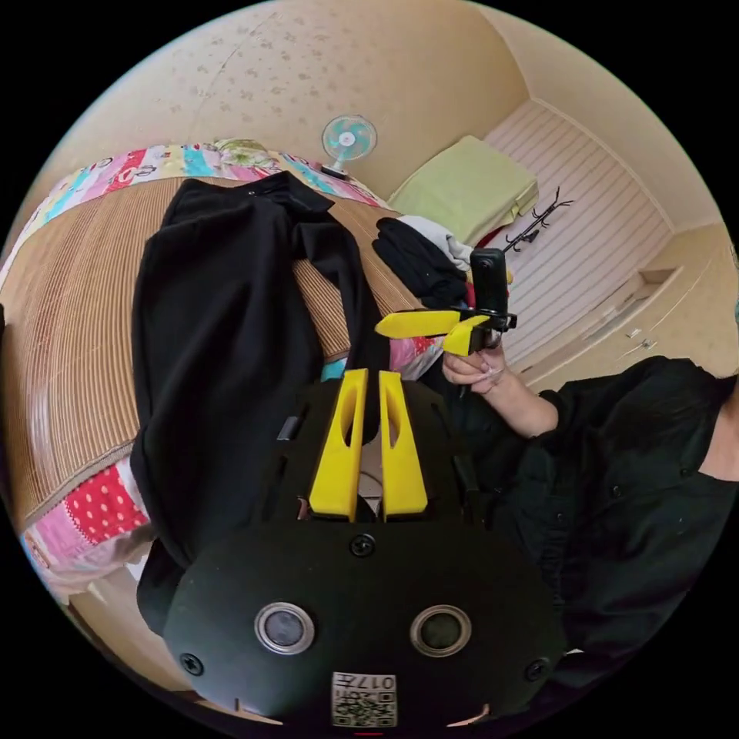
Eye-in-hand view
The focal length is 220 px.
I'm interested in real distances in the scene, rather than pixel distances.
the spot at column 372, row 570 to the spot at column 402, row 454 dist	4.2 cm
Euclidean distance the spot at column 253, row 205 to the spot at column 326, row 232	23.0 cm
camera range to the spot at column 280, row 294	34.2 cm
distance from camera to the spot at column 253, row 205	41.8 cm
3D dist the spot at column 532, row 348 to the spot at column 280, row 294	262.9 cm
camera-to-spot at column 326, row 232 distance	45.5 cm
